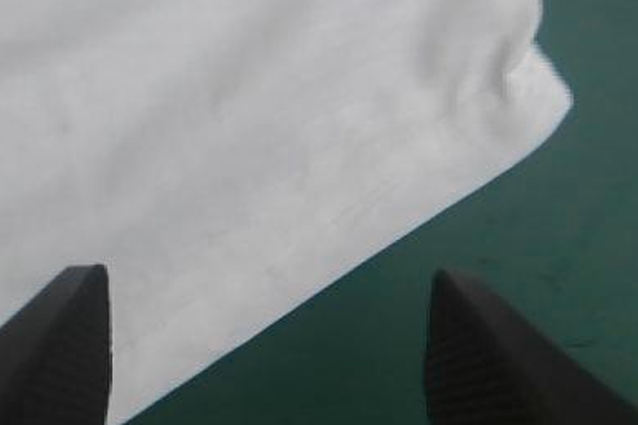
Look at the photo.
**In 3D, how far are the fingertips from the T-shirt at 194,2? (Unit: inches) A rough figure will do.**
5 inches

